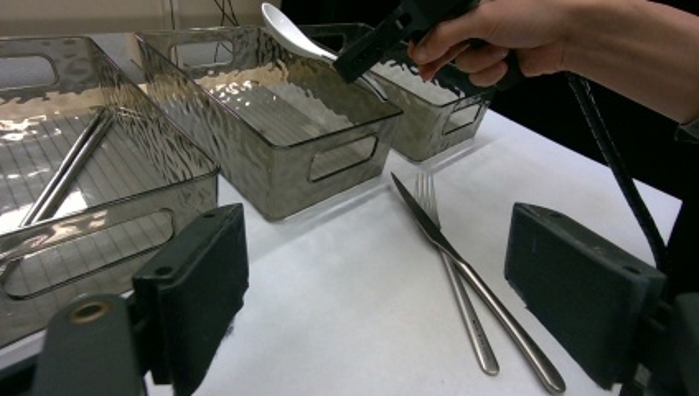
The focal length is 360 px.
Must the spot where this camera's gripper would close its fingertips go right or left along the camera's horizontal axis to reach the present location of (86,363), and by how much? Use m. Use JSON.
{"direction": "left", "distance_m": 0.046}

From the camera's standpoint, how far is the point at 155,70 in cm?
37.3

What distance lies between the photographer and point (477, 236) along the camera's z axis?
34.8 cm

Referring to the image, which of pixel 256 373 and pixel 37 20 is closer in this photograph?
pixel 256 373

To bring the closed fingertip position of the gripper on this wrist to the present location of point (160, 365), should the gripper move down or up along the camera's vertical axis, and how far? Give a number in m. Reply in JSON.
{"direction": "down", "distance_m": 0.024}

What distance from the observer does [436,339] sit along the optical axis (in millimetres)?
252

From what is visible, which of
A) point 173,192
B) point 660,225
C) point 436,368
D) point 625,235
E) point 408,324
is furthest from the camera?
point 660,225

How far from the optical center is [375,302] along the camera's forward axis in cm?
26.5

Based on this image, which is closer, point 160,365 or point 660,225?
point 160,365

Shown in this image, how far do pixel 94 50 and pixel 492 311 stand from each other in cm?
43.7

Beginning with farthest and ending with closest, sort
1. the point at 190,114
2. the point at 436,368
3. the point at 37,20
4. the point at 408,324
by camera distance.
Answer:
the point at 37,20 > the point at 190,114 > the point at 408,324 > the point at 436,368

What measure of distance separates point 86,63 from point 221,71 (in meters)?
0.15

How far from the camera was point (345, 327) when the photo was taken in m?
0.24

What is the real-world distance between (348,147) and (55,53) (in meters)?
0.30

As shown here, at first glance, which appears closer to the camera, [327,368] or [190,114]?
[327,368]

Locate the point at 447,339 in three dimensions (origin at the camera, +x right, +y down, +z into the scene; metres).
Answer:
(0.070, 0.100, 0.254)

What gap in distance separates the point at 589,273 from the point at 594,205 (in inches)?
17.72

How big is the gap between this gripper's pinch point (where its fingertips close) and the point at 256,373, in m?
0.15

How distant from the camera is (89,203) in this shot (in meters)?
0.28

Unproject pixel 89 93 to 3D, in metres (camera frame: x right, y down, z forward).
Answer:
(-0.275, -0.111, 0.375)

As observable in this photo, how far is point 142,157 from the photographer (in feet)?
1.10

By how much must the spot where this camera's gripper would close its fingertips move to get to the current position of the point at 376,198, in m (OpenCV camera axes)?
(0.018, -0.007, 0.249)

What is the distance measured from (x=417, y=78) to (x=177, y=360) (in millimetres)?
553

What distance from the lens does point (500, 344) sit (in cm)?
25.9

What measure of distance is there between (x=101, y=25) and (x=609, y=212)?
5.329 feet

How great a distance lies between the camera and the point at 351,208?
1.123 ft

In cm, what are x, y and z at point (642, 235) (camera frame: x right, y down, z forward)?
(33.8, 4.3, 41.0)
